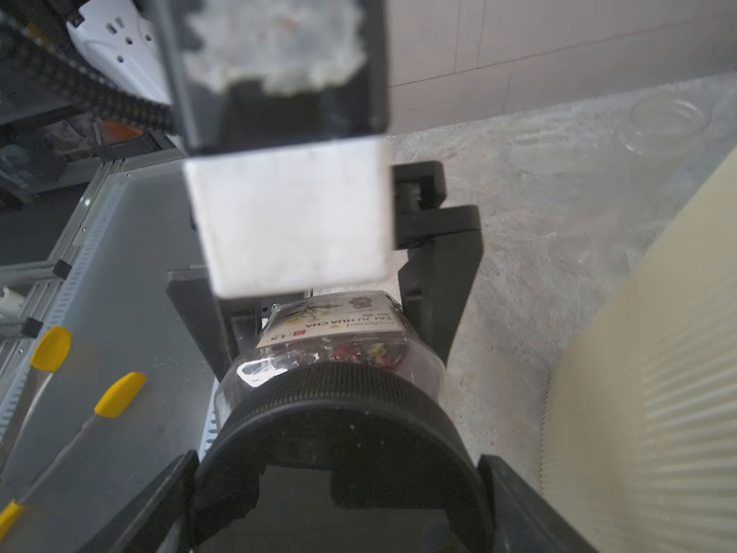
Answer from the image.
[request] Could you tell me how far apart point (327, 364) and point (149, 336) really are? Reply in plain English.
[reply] The distance is about 49.9 cm.
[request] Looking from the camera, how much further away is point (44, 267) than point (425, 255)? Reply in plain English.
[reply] 41.9 cm behind.
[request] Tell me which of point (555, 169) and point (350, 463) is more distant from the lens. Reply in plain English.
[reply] Point (555, 169) sits farther back.
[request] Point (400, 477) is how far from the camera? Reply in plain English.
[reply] Close to 7.8 cm.
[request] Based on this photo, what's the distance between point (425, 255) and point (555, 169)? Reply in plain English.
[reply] Around 49.4 cm.
